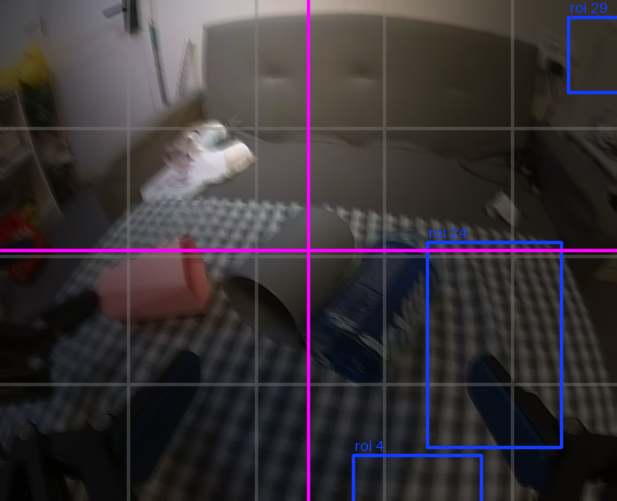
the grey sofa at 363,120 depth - 96.2 centimeters
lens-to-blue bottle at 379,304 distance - 19.3 centimeters
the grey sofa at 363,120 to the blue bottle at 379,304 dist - 90.2 centimeters
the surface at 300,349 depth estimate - 24.1 centimeters
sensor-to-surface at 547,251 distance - 30.7 centimeters
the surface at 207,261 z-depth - 32.3 centimeters
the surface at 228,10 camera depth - 91.5 centimeters
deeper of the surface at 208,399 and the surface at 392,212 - the surface at 392,212
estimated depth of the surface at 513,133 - 84.0 centimeters
